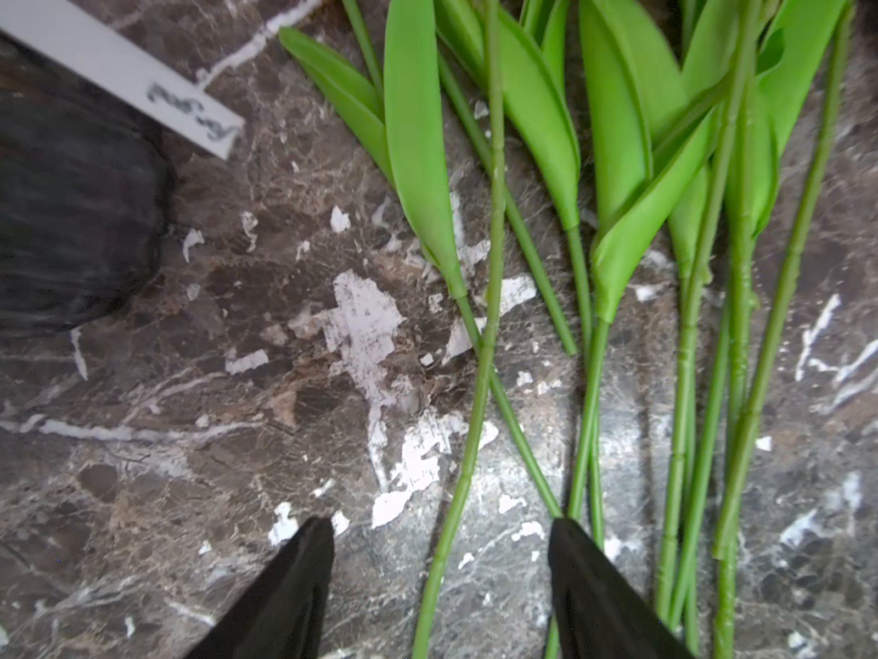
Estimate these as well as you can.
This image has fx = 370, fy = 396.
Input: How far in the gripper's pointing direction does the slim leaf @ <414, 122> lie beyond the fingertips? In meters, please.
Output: 0.083 meters
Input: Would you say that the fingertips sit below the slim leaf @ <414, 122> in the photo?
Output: yes
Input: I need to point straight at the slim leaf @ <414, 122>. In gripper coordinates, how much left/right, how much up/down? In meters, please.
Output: 0.009 meters to the left, 0.090 meters up
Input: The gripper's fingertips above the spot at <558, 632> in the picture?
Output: yes
